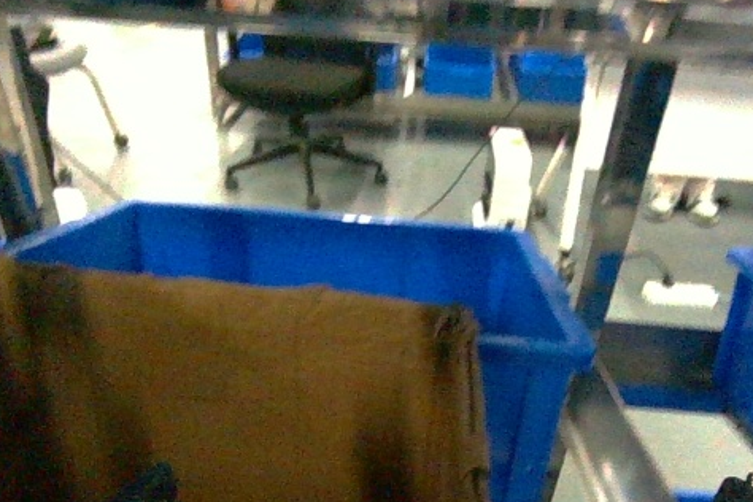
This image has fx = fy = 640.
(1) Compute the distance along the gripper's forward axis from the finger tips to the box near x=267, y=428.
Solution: 24.7 centimeters
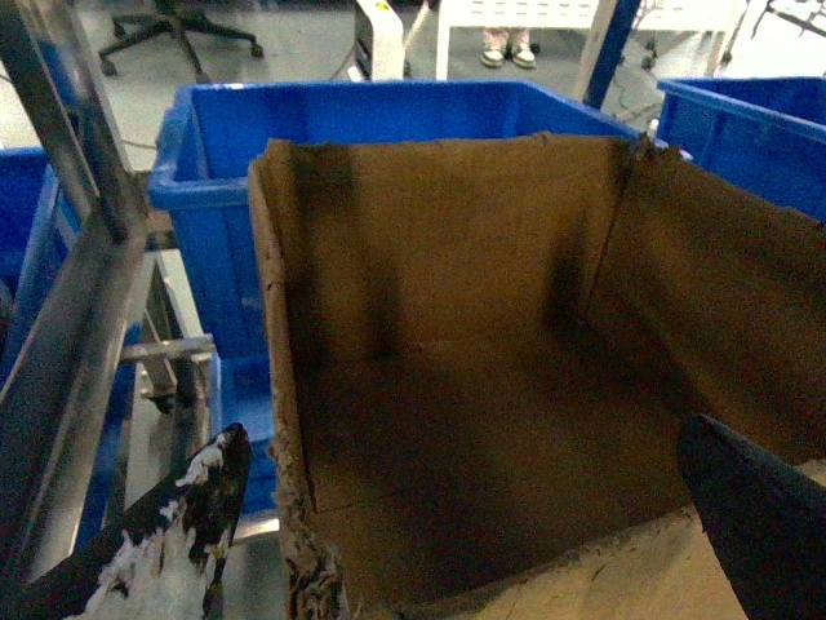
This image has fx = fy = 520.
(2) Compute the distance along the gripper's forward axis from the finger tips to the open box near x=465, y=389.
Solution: 28.2 centimeters
